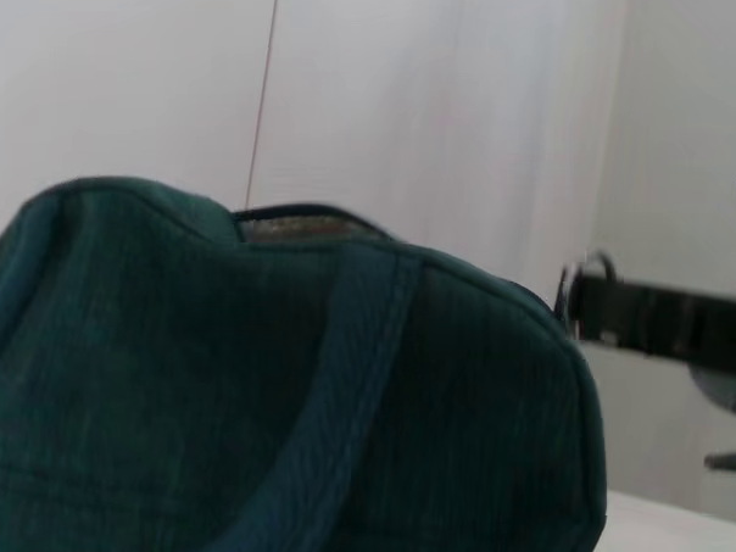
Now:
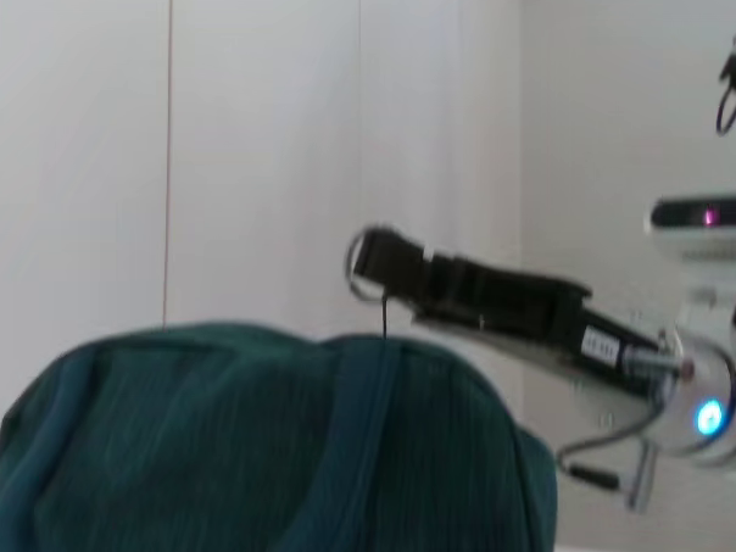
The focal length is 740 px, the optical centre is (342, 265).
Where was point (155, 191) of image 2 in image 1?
[251, 88]
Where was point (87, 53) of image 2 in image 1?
out of view
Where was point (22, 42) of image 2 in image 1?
out of view
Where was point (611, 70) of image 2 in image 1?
[722, 31]
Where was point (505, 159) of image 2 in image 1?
[595, 110]
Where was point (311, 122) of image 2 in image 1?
[408, 42]
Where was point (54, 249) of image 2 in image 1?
[153, 128]
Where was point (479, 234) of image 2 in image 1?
[556, 184]
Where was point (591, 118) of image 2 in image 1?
[693, 80]
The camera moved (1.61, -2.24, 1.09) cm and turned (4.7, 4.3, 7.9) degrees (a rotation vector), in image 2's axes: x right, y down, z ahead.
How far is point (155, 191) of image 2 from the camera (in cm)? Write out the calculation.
In image 1: (251, 88)
Lens distortion: small
With the camera's turn undone = (251, 88) rotated by (-4.7, -4.3, -7.9) degrees = (177, 167)
Parallax in y = 167 − 191 = -24 px
Pixels from centre = 167 − 265 = -98 px
Depth = (focal length × move down − pixels from centre × move ahead) ÷ parallax = (740 × (-2.24) − (-98) × 1.09) ÷ (-24) = (-1657.6 − (-106.82)) ÷ (-24) = -1550.78 ÷ (-24) = 64.6 cm
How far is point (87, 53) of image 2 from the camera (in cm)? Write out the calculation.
In image 1: out of view, so can't triangulate
Depth by eye ≈ 58.3 cm
